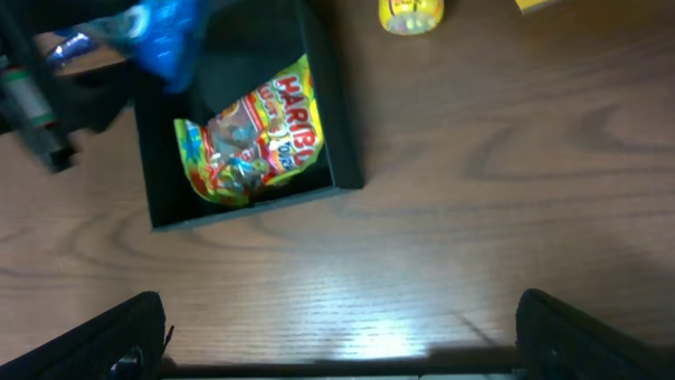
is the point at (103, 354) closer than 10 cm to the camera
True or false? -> true
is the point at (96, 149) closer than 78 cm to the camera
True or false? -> true
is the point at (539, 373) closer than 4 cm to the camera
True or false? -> false
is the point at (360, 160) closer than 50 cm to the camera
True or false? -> true
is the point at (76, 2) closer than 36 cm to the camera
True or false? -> true
